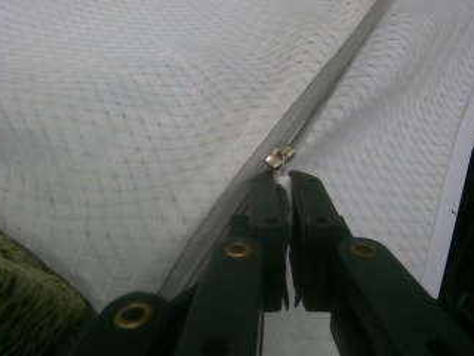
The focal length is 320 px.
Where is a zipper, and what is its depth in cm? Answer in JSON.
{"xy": [283, 140], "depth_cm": 13.1}
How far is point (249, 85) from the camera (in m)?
0.161
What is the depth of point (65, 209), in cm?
10.9
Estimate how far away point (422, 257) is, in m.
0.154
